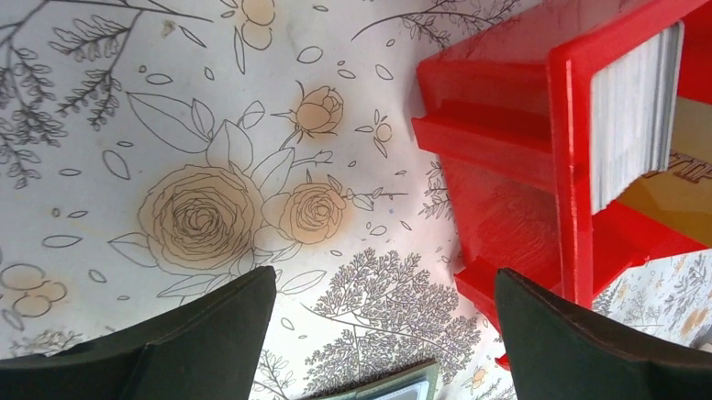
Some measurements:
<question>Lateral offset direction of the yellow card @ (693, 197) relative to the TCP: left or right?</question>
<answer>right</answer>
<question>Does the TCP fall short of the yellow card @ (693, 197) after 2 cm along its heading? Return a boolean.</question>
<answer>true</answer>
